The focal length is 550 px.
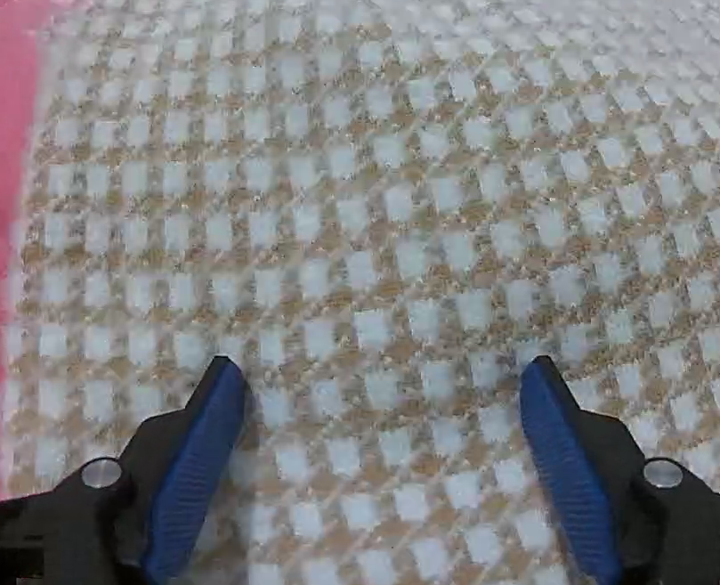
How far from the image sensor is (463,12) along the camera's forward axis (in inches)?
6.13

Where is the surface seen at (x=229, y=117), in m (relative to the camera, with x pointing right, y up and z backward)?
(-0.036, 0.047, -0.143)

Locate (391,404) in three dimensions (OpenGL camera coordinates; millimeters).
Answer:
(7, -25, -119)

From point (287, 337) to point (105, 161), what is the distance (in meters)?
0.071

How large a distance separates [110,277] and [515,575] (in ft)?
0.381

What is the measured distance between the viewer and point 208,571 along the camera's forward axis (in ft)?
0.331

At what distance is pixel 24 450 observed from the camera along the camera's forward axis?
4.23 inches

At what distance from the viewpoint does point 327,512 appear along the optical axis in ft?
0.357

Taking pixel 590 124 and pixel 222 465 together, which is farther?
pixel 590 124

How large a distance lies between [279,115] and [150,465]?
0.098 metres

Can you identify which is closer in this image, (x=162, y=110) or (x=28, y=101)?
(x=162, y=110)

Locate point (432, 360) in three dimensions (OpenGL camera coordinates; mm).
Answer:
(16, -15, -121)

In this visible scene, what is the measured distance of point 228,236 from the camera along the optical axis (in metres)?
0.132

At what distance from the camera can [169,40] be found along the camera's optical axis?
0.499ft

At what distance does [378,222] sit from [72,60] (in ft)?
0.367

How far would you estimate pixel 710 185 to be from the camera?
0.129m

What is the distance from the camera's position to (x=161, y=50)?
0.150 meters

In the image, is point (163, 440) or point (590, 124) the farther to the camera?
point (590, 124)

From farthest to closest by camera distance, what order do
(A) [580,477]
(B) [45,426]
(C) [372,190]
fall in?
(C) [372,190]
(B) [45,426]
(A) [580,477]

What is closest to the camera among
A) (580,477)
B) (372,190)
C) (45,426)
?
(580,477)

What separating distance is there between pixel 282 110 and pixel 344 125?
0.060ft

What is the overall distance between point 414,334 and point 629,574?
7.2cm

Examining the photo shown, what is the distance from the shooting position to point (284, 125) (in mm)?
142
